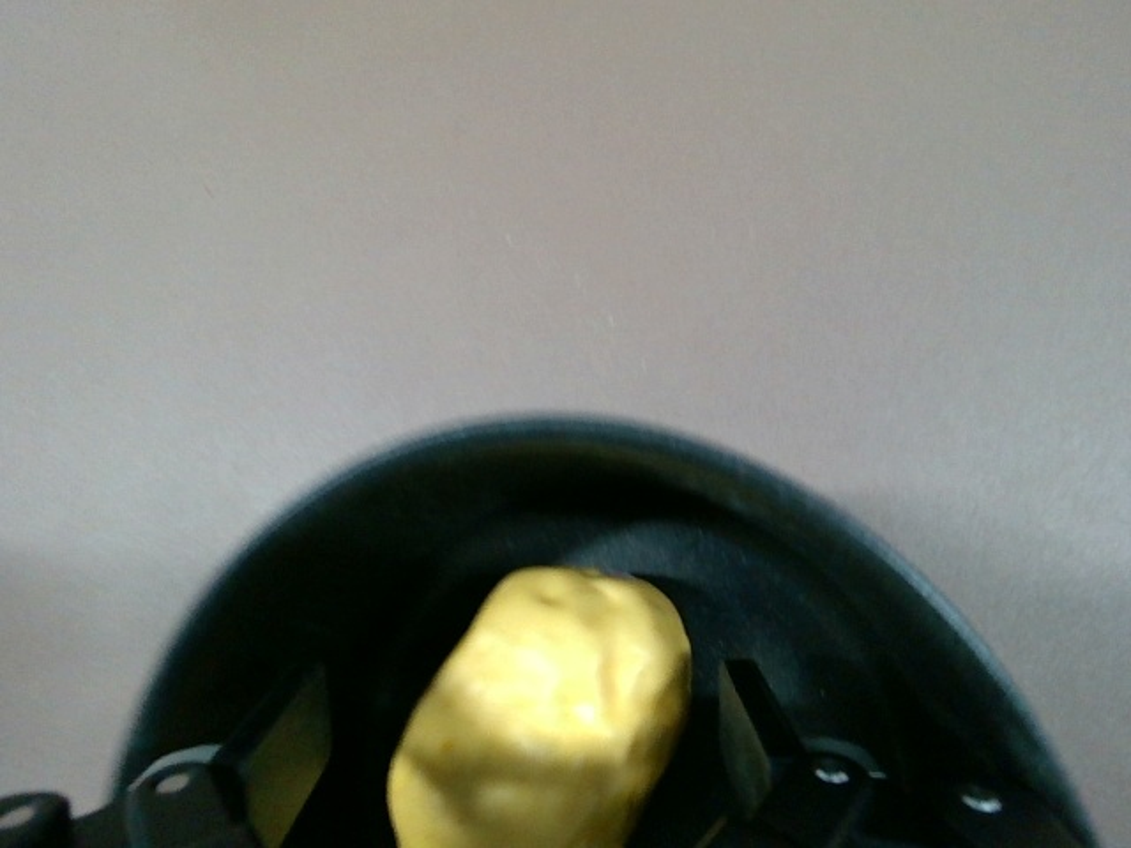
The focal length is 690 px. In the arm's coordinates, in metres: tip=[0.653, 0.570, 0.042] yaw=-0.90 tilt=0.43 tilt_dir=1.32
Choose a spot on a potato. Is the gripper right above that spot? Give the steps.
Potato: at (539, 716)
Where the gripper would land: (524, 675)
Gap right in the picture ~ 0.007 m
Gap up in the picture ~ -0.007 m
Picture right, in the arm's axes = (cos(yaw), sin(yaw)) = (cos(-0.90), sin(-0.90)) = (0.622, -0.783)
Picture up, in the arm's axes = (-sin(yaw), cos(yaw)) = (0.783, 0.622)
Move = gap right * picture right + gap up * picture up = 0.007 * (0.622, -0.783) + (-0.007) * (0.783, 0.622) = (-0.001, -0.010) m
New position = tip + move = (0.653, 0.570) + (-0.001, -0.010) = (0.652, 0.560) m
Distance to move = sqrt((-0.001)**2 + (-0.010)**2) = 0.010 m
Lined up (within 0.02 m)? 0.010 < 0.02, so yes
